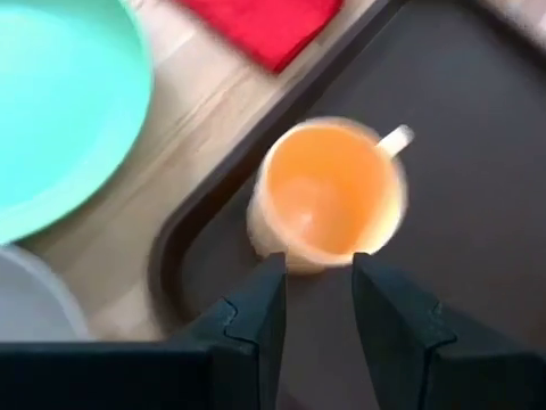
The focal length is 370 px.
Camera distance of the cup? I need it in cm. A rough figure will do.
approximately 29 centimetres
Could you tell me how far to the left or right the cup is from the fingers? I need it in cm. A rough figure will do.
right: 2 centimetres
